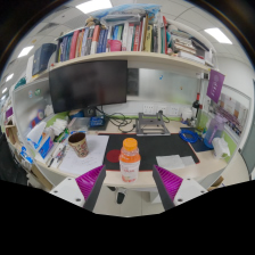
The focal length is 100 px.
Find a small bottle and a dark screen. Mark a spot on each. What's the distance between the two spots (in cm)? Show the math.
Small bottle: at (130, 161), depth ~ 27.4 cm
Dark screen: at (89, 83), depth ~ 57.5 cm
Gap in the image plane ~ 46.3 cm
Depth gap = 57.5 - 27.4 = 30.1 cm
Total distance = sqrt(gap in the image plane**2 + depth gap**2) = sqrt(46.3**2 + 30.1**2) = 55.2 cm
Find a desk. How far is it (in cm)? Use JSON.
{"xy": [171, 151], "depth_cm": 49.4}
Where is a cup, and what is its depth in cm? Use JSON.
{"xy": [79, 144], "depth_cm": 39.0}
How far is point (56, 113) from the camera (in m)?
0.584
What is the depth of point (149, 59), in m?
0.518
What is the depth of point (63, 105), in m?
0.579
